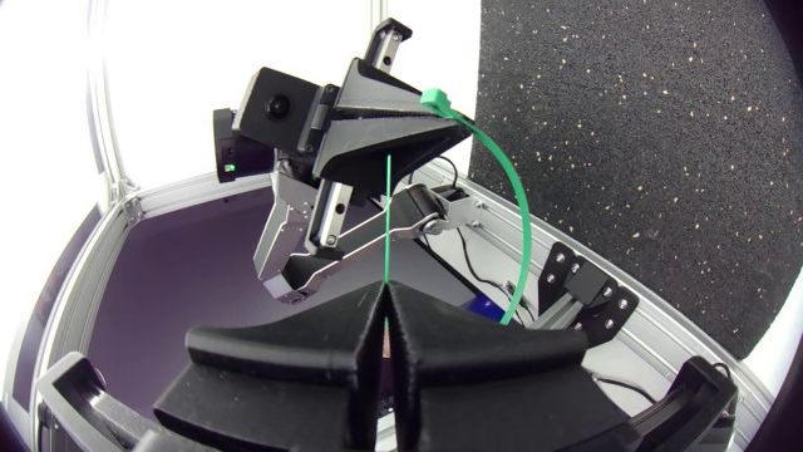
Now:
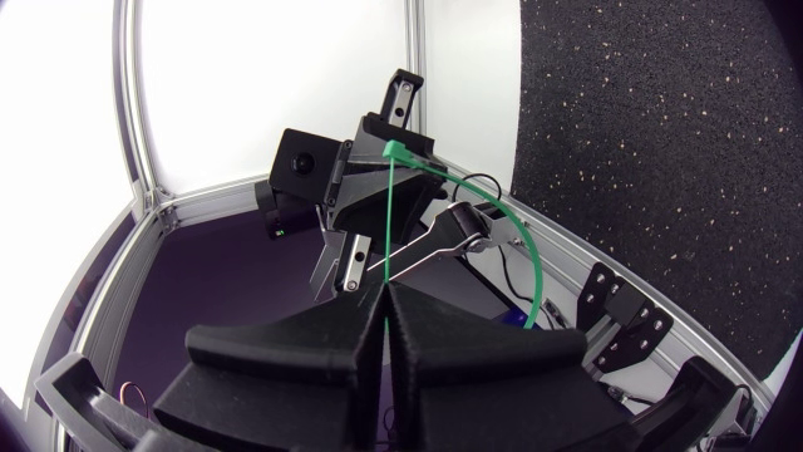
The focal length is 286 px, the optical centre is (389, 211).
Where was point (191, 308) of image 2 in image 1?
[161, 304]
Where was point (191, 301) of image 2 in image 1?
[160, 298]
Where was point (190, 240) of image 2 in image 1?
[157, 235]
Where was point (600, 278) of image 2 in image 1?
[560, 257]
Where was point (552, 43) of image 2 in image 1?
[510, 27]
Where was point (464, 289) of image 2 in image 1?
[430, 276]
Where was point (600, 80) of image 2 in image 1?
[557, 62]
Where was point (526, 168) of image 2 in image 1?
[483, 151]
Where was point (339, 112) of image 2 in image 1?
hidden
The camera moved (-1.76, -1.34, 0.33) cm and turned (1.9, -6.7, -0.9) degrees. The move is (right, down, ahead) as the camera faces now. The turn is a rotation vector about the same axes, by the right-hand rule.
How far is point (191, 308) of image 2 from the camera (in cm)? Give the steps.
In image 1: (161, 304)
Lens distortion: too large to triangulate
Depth: about 151.5 cm
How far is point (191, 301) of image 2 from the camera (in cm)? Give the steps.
In image 1: (160, 298)
Lens distortion: too large to triangulate
Depth: about 155.9 cm
